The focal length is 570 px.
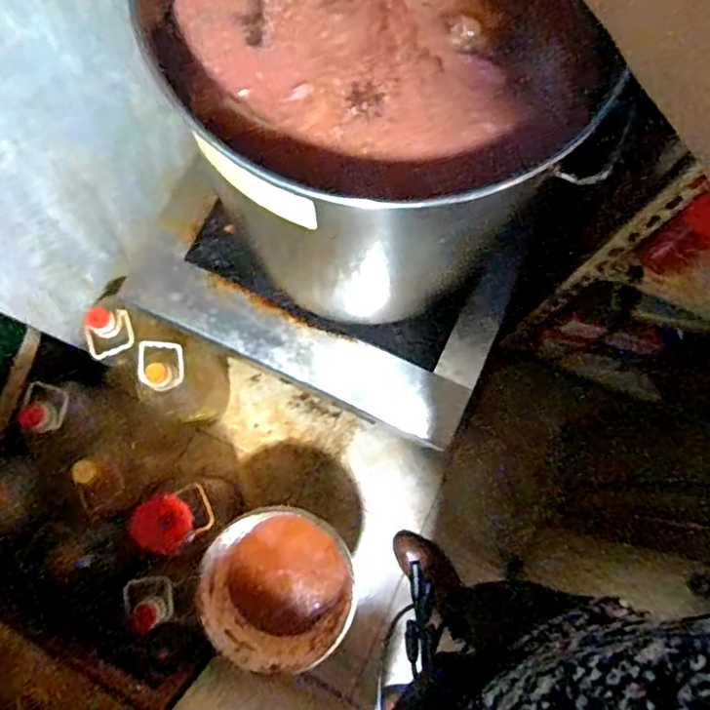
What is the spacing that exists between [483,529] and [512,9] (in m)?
1.137

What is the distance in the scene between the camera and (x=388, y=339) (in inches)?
40.39

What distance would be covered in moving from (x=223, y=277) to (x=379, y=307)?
0.950 ft

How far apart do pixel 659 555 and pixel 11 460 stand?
1.335m

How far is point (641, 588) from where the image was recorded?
127.1cm

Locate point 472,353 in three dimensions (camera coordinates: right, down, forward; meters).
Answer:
(0.216, -0.003, 1.044)

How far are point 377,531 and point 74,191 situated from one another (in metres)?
1.002

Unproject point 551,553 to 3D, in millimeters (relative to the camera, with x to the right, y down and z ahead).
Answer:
(475, 479, 1373)

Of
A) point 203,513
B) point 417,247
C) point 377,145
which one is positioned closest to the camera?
point 377,145

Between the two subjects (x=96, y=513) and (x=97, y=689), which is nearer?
(x=97, y=689)

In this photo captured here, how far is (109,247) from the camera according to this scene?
123.5cm

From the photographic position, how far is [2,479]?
989mm

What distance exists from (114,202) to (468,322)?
777 millimetres

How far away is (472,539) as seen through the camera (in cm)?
140.8

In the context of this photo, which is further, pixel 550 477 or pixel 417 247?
pixel 550 477

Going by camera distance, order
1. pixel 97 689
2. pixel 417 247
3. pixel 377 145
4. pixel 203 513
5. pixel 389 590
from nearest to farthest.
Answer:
pixel 377 145
pixel 97 689
pixel 417 247
pixel 203 513
pixel 389 590

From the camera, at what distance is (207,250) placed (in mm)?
1035

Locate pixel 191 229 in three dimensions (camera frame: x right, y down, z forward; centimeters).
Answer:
(-29.8, -22.9, 103.8)

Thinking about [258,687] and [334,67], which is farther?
[258,687]

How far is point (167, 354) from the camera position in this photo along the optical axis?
3.662 feet

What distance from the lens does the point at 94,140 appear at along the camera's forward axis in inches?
42.53

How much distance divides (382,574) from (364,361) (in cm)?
62.5

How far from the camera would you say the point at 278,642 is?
1.156 metres
